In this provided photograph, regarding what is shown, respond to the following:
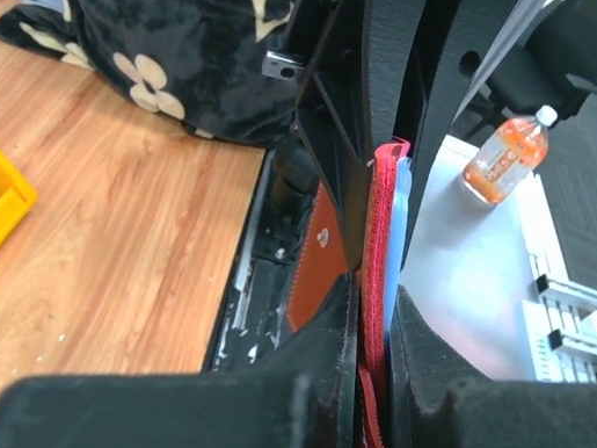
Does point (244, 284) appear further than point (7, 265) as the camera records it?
Yes

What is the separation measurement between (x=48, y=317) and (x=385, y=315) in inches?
20.25

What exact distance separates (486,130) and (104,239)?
2437 mm

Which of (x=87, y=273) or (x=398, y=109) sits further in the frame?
(x=87, y=273)

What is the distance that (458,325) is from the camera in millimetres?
715

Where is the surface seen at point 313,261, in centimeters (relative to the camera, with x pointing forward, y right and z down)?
(21.6, 0.7, 1.6)

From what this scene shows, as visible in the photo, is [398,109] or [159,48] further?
[159,48]

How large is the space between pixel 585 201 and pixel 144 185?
108.89 inches

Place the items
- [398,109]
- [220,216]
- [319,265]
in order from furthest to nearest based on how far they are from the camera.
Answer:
[220,216]
[319,265]
[398,109]

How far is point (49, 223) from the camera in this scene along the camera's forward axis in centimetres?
59.8

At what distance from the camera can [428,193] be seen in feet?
2.854

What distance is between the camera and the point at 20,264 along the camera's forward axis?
22.04 inches

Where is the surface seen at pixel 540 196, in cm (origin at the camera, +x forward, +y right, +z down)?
(100.1, 51.5, -5.8)

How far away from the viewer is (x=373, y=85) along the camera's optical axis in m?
0.160

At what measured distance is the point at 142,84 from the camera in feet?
2.331

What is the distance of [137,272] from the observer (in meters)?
0.598

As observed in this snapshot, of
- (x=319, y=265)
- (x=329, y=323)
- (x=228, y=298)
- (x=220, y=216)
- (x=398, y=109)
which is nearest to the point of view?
(x=329, y=323)

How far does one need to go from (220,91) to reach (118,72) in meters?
0.149

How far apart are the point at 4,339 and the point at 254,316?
0.244m

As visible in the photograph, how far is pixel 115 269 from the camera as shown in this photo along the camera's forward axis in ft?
1.939

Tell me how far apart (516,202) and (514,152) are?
0.556ft

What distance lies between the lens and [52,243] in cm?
58.6

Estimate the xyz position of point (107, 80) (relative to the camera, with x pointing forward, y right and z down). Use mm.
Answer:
(754, -269, -204)
